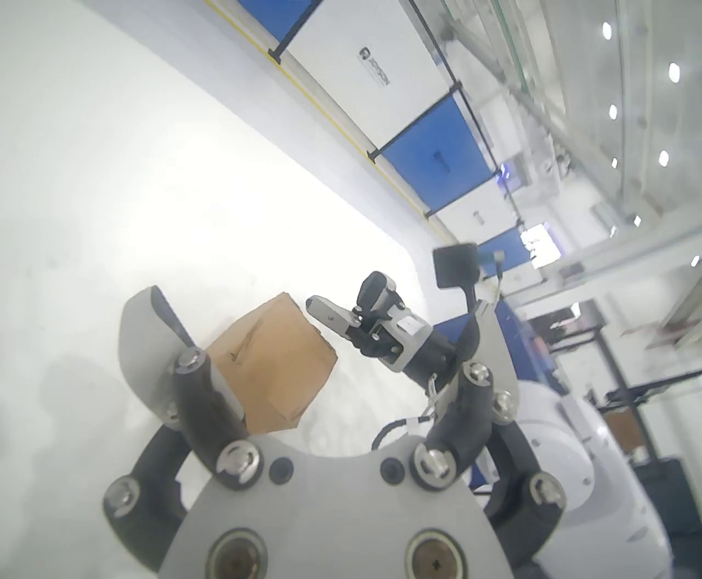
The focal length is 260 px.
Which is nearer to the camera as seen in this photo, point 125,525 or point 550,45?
point 125,525

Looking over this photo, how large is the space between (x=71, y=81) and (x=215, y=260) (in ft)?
0.774

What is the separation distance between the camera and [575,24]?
133.23 inches

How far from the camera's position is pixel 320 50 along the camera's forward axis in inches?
90.53

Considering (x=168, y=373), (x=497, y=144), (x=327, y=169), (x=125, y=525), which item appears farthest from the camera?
(x=497, y=144)

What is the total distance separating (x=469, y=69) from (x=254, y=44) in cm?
421.3

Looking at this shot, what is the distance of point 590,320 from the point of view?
16.359ft

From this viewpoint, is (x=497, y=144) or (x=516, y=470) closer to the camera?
(x=516, y=470)

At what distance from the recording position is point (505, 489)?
0.068 metres

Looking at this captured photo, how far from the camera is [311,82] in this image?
8.403 ft

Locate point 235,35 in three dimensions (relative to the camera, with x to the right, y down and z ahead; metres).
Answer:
(-0.847, -2.032, 1.969)

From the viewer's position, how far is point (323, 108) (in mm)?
2677

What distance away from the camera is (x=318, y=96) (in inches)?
104.06

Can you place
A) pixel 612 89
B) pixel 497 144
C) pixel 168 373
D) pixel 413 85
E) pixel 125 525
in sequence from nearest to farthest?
pixel 125 525
pixel 168 373
pixel 413 85
pixel 612 89
pixel 497 144

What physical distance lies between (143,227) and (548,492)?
324mm

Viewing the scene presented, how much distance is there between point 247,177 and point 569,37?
6.239 m

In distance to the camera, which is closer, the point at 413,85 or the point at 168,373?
the point at 168,373

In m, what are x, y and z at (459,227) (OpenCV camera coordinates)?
(2.046, -1.074, 4.508)

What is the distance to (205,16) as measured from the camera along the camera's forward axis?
69.45 inches

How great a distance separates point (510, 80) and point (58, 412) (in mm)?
6782

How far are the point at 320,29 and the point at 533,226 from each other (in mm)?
5525

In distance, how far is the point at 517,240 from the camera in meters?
4.754

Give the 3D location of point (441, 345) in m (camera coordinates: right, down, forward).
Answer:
(0.097, 0.054, 0.252)
